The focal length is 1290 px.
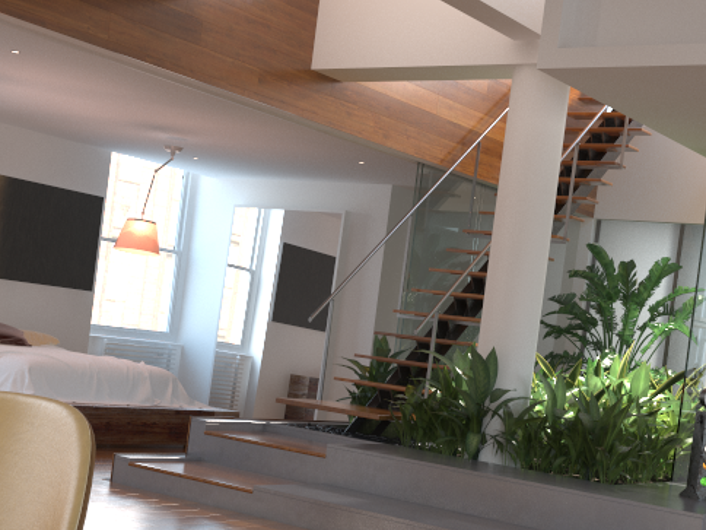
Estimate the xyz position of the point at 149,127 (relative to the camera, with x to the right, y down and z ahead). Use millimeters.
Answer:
(-1552, -1041, 9903)

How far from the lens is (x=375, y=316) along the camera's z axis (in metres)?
11.5

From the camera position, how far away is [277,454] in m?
7.16

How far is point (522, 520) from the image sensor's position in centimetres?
627

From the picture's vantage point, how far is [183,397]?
9708 millimetres

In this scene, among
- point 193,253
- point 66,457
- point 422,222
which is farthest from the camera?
point 193,253

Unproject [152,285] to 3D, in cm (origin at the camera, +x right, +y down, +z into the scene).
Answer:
(-196, 20, 1257)

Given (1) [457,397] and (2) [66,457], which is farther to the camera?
(1) [457,397]

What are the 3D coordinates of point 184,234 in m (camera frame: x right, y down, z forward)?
(-1.68, -0.30, 12.85)

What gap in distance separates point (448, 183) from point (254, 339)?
3.15 metres

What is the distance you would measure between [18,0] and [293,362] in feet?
20.0

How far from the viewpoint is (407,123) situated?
9.06 m

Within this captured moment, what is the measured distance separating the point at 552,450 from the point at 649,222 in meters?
4.92

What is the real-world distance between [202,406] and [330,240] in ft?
8.43

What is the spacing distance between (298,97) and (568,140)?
3.72m

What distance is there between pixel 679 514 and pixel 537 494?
0.71 metres

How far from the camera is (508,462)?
704 cm

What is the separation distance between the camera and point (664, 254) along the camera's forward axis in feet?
37.0

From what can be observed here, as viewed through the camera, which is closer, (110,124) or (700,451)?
(700,451)

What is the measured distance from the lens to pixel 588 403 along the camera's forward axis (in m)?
7.09

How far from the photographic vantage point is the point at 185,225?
12.9m

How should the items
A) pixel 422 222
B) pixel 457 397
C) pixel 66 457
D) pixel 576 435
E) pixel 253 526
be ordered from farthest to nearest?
pixel 422 222 → pixel 457 397 → pixel 576 435 → pixel 253 526 → pixel 66 457

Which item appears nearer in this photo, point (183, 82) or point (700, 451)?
point (700, 451)
